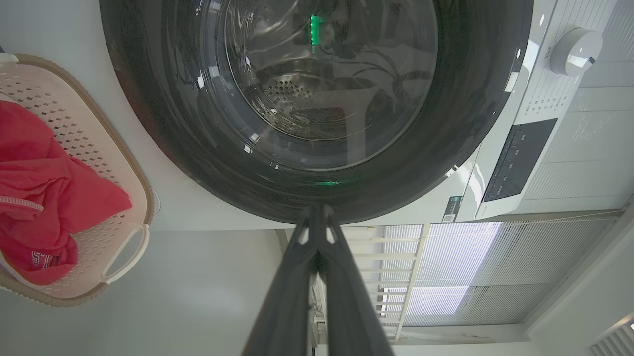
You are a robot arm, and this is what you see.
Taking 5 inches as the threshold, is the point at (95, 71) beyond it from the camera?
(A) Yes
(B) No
A

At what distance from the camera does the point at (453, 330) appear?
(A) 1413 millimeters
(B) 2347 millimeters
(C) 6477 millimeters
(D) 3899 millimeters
B

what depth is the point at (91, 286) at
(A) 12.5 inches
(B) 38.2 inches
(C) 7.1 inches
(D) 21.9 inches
A

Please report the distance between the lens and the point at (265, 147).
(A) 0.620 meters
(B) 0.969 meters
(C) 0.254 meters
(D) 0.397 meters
D

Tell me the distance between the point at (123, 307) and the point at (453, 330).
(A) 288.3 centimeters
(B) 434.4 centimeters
A

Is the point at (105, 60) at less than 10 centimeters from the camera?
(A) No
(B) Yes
A

